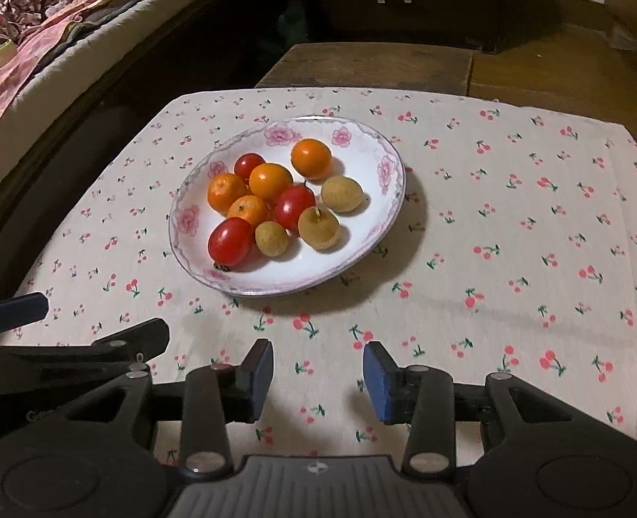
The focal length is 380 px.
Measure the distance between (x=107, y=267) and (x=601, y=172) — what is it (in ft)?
1.513

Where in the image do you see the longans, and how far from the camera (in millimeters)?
[319,228], 260 millimeters

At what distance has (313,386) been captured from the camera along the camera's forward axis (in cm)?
22.7

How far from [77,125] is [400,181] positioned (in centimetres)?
42.5

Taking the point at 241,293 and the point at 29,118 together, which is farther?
the point at 29,118

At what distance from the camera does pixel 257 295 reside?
0.230m

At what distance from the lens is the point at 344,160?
0.320m

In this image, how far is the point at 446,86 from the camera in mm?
397

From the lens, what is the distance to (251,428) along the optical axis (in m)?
0.219

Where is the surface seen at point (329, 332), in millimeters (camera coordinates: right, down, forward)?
(7, 48, 244)

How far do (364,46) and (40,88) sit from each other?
446 mm

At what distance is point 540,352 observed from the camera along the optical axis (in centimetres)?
20.3

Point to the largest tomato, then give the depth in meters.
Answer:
[230, 241], 0.262 meters

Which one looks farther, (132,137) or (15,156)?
(132,137)

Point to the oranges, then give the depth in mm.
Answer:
[270, 182], 293 mm

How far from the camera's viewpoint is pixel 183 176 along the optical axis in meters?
0.375

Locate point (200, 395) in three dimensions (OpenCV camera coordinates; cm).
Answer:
(-2.6, 3.1, 7.9)

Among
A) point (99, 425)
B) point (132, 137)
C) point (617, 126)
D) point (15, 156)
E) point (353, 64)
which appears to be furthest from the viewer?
point (132, 137)

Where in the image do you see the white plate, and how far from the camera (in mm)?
[385,213], 254 mm

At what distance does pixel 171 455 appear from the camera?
0.214 m

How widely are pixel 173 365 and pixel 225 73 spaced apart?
25.64 inches
